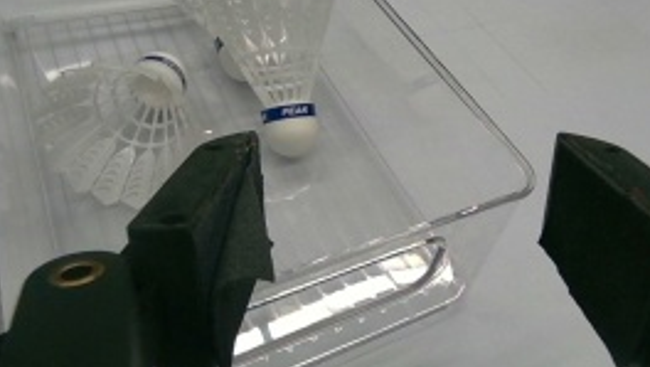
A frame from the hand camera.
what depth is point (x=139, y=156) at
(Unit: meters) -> Point (x=139, y=156) sits about 0.258 m away.
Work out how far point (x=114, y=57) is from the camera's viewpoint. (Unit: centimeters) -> Its depth is about 31.1 cm.
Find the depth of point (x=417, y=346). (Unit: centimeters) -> Its depth is about 21.0 cm.
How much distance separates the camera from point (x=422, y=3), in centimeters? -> Somewhere near 37.9 cm.
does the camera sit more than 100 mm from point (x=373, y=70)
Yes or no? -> Yes.
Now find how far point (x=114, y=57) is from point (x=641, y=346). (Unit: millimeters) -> The distance is about 301 mm.
